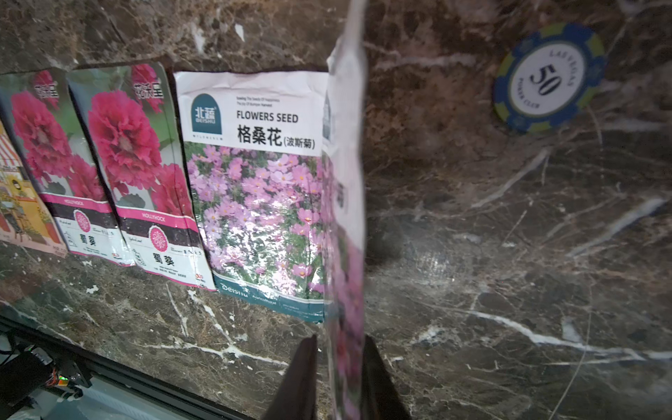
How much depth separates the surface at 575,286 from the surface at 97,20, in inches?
approx. 1.1 in
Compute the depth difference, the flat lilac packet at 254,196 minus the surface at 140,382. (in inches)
approx. -7.8 in
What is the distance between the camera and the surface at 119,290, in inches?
approx. 11.3 in
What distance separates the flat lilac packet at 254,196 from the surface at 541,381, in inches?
approx. 9.2 in
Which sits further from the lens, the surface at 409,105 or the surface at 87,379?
the surface at 87,379
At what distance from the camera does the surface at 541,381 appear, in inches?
approx. 6.4 in
